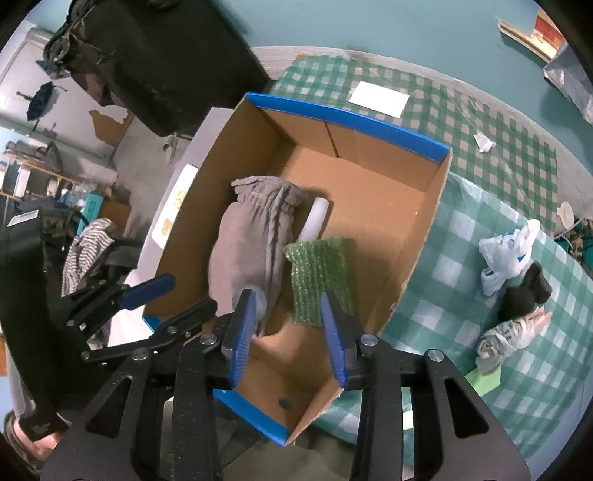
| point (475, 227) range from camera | 8.3 inches |
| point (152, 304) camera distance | 9.5 inches |
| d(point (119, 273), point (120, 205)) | 37.5 inches |
